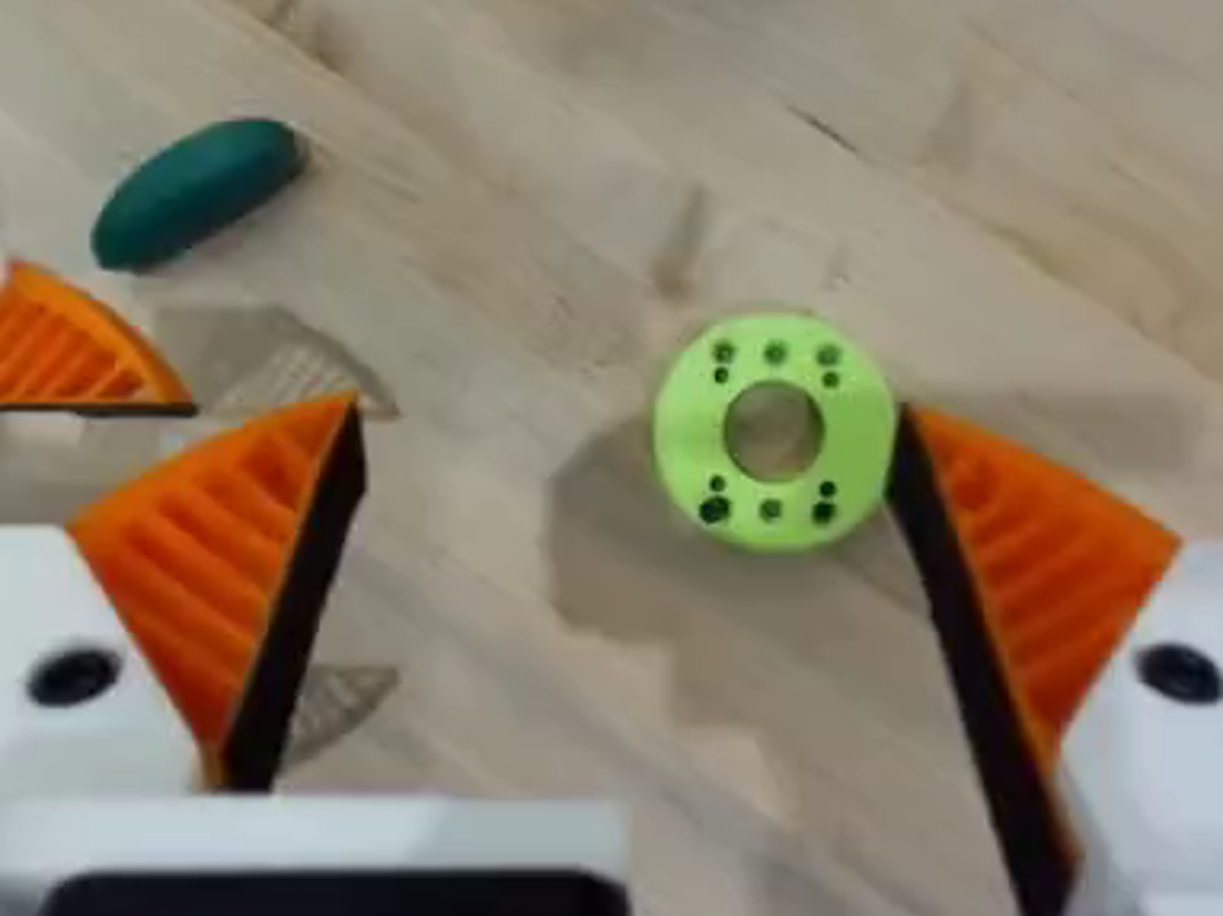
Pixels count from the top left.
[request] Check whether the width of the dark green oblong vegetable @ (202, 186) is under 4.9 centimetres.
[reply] yes
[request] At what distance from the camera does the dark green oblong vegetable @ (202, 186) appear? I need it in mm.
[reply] The distance between the lens and the dark green oblong vegetable @ (202, 186) is 409 millimetres.
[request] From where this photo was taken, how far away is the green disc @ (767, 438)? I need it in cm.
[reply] The green disc @ (767, 438) has a depth from the camera of 42.8 centimetres.
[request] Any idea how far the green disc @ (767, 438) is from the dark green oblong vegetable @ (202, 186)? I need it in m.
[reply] A string stretched from the green disc @ (767, 438) to the dark green oblong vegetable @ (202, 186) would measure 0.221 metres.
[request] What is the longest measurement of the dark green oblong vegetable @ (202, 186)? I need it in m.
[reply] Physically, the dark green oblong vegetable @ (202, 186) is about 0.085 metres in length.
